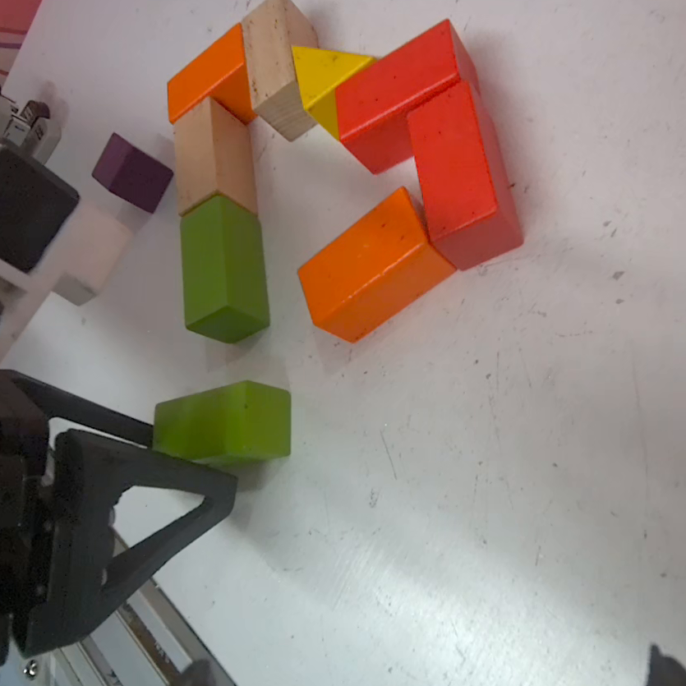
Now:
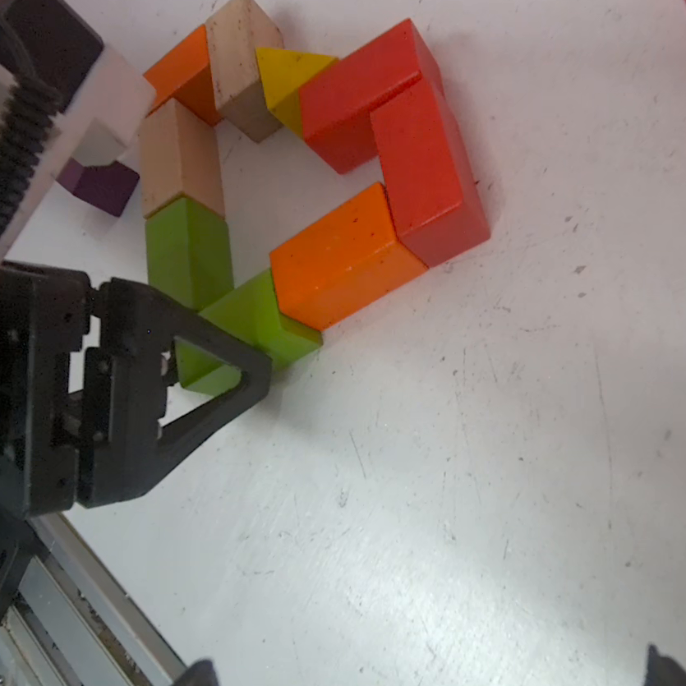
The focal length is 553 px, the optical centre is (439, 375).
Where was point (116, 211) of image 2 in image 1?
[150, 208]
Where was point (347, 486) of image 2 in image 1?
[377, 486]
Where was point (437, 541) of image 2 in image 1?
[468, 545]
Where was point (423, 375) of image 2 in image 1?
[456, 377]
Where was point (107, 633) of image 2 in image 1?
[138, 623]
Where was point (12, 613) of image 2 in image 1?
hidden
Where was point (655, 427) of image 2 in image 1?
out of view
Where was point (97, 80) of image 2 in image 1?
moved
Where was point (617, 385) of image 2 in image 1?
[654, 393]
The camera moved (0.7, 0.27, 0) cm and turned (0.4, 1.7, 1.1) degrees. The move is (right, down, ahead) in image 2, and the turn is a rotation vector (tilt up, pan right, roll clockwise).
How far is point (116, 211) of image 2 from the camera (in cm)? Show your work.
Match in image 1: (150, 208)
Lens distortion: small, but non-square pixels can throw off triangulation
Depth ≈ 34.6 cm
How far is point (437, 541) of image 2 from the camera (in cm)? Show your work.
Match in image 1: (468, 545)
Lens distortion: small, but non-square pixels can throw off triangulation
Depth ≈ 21.2 cm
